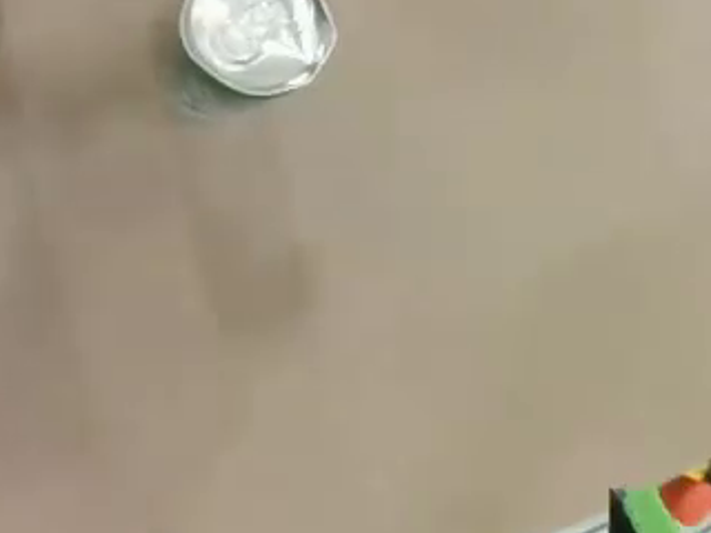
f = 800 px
The range from the camera to the point at (9, 367) is 0.37 meters.
The depth of the point at (476, 272) exceeds that of the point at (7, 278) by 0.08 meters.
Looking through the camera, the point at (607, 158) is about 0.47 meters away.
By my estimate, the point at (458, 505) is 0.47 meters from the camera.
